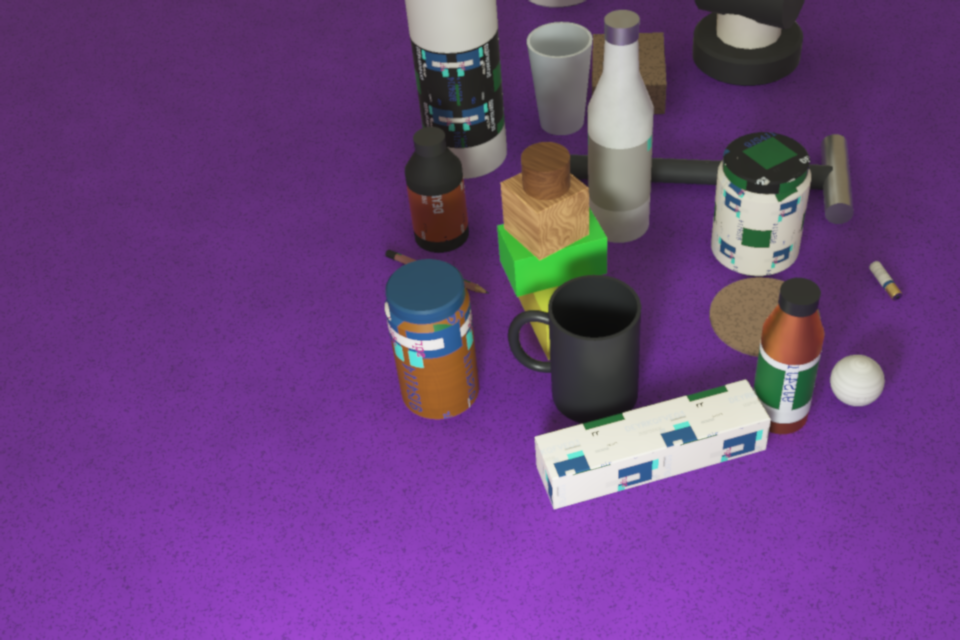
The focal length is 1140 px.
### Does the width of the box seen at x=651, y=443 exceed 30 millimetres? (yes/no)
yes

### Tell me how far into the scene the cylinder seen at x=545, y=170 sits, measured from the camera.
929 millimetres

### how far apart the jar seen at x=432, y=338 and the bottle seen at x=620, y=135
276 millimetres

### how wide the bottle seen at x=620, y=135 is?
58 millimetres

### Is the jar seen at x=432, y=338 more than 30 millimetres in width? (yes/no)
yes

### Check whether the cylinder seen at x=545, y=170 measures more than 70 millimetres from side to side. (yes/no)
no

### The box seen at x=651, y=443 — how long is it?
187 millimetres

